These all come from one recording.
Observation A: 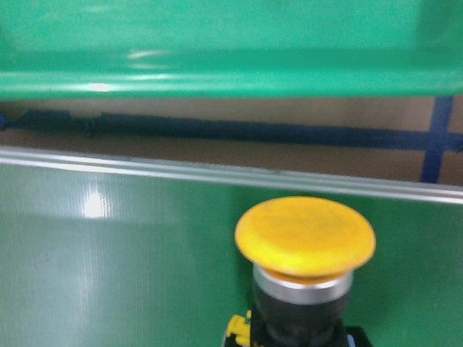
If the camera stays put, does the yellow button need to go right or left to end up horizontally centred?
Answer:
Left
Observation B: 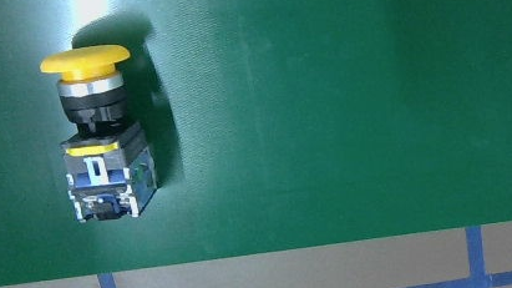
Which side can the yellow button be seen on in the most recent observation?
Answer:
Left
